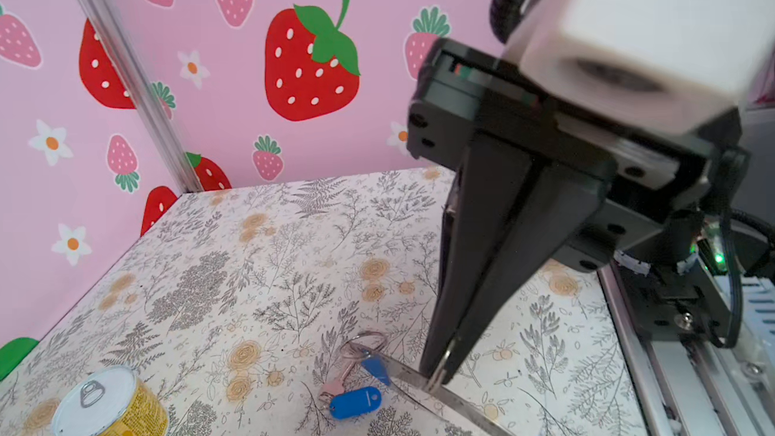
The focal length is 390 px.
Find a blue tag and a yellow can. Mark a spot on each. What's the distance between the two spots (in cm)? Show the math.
Blue tag: at (356, 402), depth ≈ 35.6 cm
Yellow can: at (109, 419), depth ≈ 33.8 cm
Offset across the image ≈ 21.1 cm
Depth offset = 35.6 - 33.8 = 1.8 cm
Distance = sqrt(offset across the image^2 + depth offset^2) = sqrt(21.1^2 + 1.8^2) = 21.2 cm
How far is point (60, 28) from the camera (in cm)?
63.6
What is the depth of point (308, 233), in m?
0.594
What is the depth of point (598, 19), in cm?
6.2
